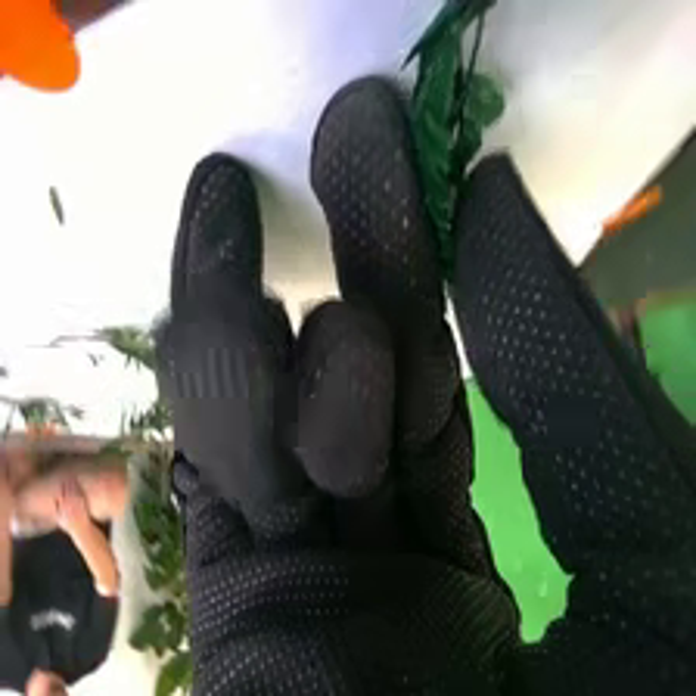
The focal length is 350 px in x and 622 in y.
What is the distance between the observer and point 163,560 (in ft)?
8.64

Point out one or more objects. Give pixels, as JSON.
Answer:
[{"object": "leafy green stem", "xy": [442, 122]}]

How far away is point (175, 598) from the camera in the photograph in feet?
8.67

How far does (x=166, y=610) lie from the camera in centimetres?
261.1

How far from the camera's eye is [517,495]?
1224 mm

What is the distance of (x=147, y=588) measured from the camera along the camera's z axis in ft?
8.63

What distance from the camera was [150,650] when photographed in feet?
8.41

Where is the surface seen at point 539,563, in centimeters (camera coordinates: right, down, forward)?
(64.3, 42.1, 119.5)

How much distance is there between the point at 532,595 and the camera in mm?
1186

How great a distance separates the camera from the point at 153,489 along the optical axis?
269.8 centimetres
